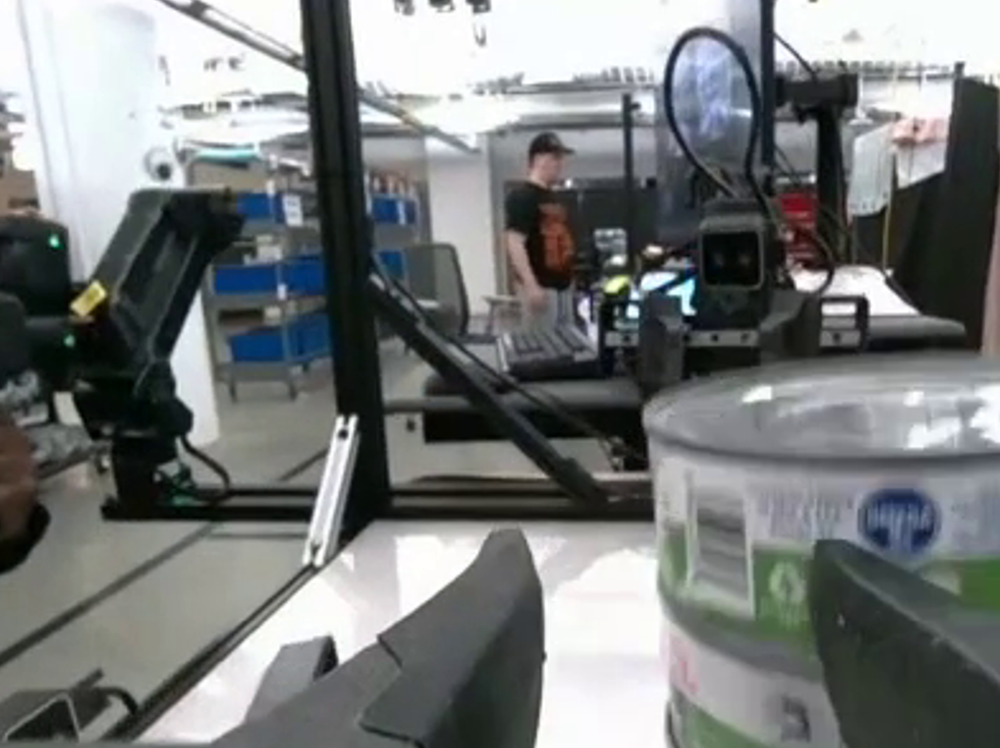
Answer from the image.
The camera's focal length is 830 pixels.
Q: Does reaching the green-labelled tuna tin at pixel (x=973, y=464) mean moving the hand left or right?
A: right
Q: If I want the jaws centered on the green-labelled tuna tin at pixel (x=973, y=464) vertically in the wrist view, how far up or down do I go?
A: up 1.2 cm
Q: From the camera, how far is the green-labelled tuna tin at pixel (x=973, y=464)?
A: around 11.2 cm
